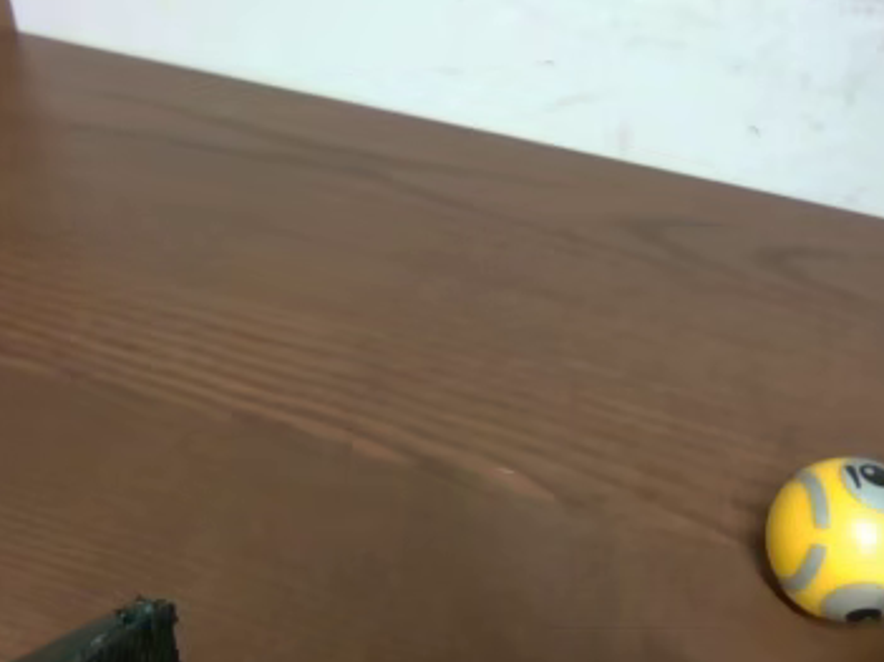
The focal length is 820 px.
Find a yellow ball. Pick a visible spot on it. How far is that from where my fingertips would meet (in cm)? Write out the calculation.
Where the fingertips would meet: at (551, 648), depth ≈ 9.5 cm
Yellow ball: at (847, 519), depth ≈ 27.3 cm
Ahead = object depth - fingertip depth = 27.3 - 9.5 = 17.8 cm
Right of the fingertips ≈ 9.7 cm
Down from the fingertips ≈ 2.0 cm
Total distance = √(ahead² + right² + down²) = √(17.8² + 9.7² + 2.0²) = 20.4 cm
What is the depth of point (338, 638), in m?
0.269
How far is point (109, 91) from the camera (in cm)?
59.9
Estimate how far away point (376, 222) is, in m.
0.495
